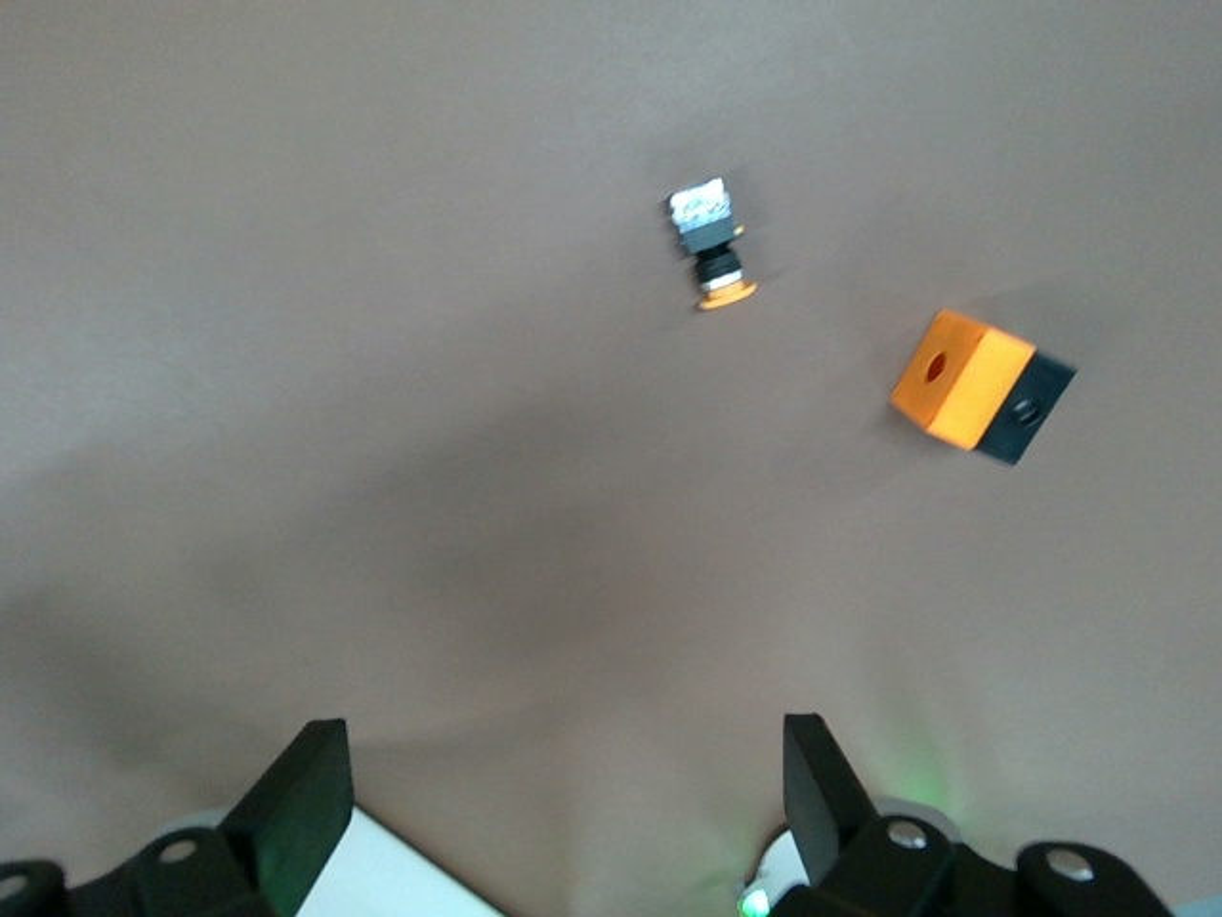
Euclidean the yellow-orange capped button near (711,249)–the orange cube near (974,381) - 7.2 inches
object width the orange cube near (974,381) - 3.7 inches
